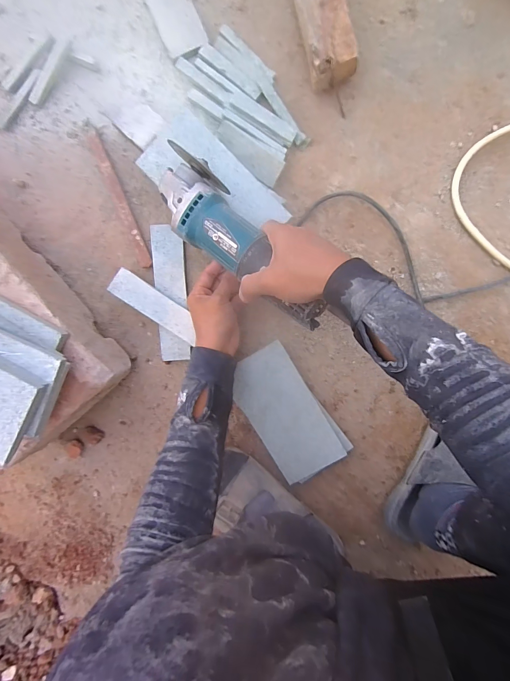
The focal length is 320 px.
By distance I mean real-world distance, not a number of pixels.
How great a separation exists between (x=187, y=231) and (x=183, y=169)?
0.08 m

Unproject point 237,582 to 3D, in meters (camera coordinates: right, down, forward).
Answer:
(-0.009, 0.129, 0.170)

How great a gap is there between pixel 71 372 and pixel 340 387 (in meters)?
0.37

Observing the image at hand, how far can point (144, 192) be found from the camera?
0.48 metres

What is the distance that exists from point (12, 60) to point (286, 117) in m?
0.41

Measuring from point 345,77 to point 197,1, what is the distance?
23.9 centimetres

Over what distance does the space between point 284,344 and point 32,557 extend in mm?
559

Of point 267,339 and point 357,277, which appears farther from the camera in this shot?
point 267,339

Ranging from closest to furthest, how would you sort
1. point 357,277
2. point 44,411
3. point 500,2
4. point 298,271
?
point 357,277 < point 298,271 < point 44,411 < point 500,2

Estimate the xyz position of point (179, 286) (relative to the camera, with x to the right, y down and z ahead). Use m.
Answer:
(-0.113, -0.081, 0.478)

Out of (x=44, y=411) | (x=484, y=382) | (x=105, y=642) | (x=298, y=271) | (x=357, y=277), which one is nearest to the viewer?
(x=105, y=642)

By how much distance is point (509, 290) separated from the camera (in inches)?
18.51

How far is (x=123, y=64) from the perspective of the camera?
46.4cm

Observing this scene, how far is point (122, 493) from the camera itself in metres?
0.53

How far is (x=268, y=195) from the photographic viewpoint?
0.43 meters

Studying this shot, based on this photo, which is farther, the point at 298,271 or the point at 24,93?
the point at 24,93

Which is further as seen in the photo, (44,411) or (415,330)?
(44,411)

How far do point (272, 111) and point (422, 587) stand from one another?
0.65 meters

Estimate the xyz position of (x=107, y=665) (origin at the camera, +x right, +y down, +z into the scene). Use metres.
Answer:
(-0.056, 0.124, 0.123)

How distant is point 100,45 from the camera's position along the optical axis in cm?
45.8

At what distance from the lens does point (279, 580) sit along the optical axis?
195mm

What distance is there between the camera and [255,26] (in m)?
0.46

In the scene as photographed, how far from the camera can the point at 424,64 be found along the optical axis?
45.5 cm
